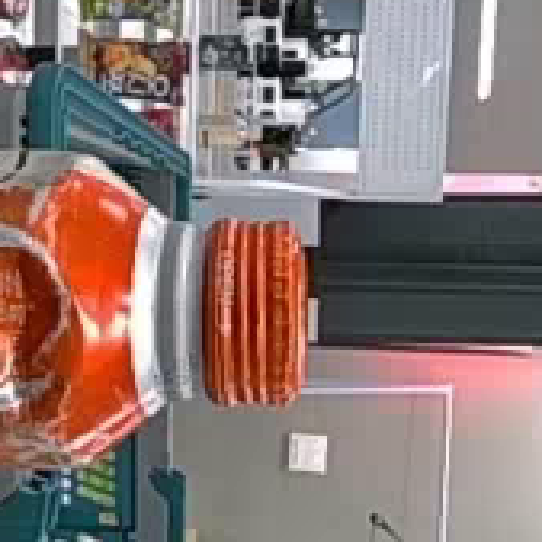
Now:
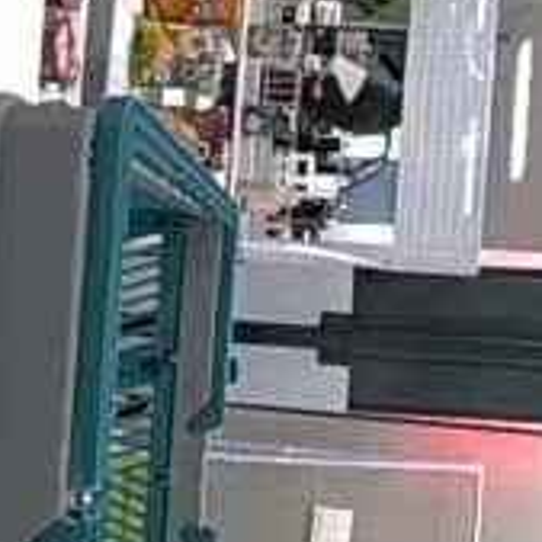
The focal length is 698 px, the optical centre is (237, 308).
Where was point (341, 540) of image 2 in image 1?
[316, 464]
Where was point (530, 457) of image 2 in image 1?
[497, 375]
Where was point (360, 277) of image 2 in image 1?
[325, 209]
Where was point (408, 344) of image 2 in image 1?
[375, 275]
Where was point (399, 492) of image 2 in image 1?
[371, 416]
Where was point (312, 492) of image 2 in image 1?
[288, 420]
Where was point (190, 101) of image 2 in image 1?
[146, 33]
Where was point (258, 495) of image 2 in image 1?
[235, 426]
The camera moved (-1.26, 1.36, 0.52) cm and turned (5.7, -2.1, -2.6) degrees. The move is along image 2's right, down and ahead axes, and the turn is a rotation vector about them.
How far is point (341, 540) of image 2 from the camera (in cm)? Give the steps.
In image 1: (316, 464)
Lens distortion: small
Corrected for the turn = (316, 464) rotated by (-5.7, 2.1, 2.6) degrees = (336, 544)
Disparity in x = 336 − 341 = -5 px, too small to triangulate
Estimated depth ≈ 220.6 cm
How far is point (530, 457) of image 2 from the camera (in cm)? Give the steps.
In image 1: (497, 375)
Lens distortion: small
Corrected for the turn = (497, 375) rotated by (-5.7, 2.1, 2.6) degrees = (526, 460)
Disparity in x = 526 − 530 = -4 px, too small to triangulate
Estimated depth ≈ 213.6 cm
